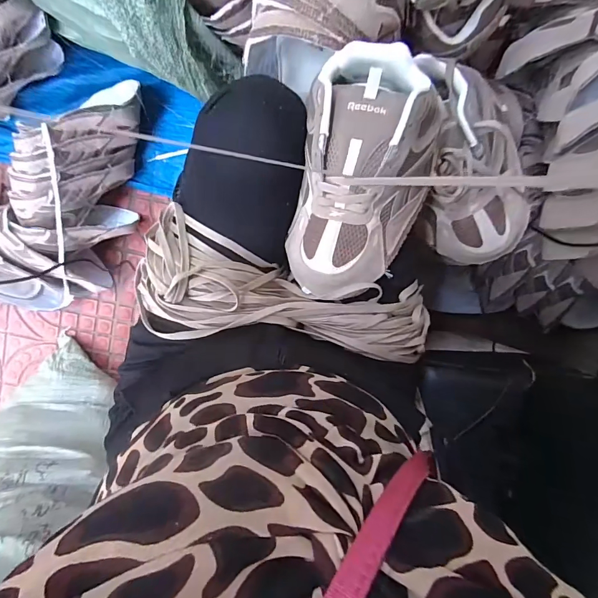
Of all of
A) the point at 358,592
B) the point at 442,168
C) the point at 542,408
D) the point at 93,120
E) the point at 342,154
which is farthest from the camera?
the point at 93,120

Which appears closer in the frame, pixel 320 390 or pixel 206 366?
pixel 320 390

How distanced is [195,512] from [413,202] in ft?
1.09

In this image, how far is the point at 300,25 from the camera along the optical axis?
0.37 meters

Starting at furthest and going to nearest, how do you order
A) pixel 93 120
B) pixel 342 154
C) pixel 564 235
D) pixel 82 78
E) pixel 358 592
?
pixel 82 78
pixel 93 120
pixel 564 235
pixel 342 154
pixel 358 592

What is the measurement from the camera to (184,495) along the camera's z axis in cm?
15.2

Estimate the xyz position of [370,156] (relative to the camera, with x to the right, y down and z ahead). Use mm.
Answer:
(63, -129, 340)

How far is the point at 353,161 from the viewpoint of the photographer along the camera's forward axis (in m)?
0.34

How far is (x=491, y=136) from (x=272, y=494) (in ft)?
1.36

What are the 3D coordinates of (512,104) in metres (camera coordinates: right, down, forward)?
(0.283, -0.260, 0.512)

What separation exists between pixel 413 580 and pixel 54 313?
94.2 centimetres

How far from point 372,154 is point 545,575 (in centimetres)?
30.6

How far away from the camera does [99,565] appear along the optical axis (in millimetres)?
131

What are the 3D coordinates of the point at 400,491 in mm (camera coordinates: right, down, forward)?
(48, 92, 181)

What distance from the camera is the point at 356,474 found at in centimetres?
18.1

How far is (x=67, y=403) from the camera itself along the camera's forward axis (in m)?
0.76

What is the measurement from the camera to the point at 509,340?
0.75 metres

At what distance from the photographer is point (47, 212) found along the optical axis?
67.6 centimetres

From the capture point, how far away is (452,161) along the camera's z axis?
1.361 feet

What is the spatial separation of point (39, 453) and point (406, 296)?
68.6 cm

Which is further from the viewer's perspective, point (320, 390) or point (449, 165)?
point (449, 165)

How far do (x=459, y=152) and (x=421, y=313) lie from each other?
6.96 inches

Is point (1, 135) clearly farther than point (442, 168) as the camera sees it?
Yes
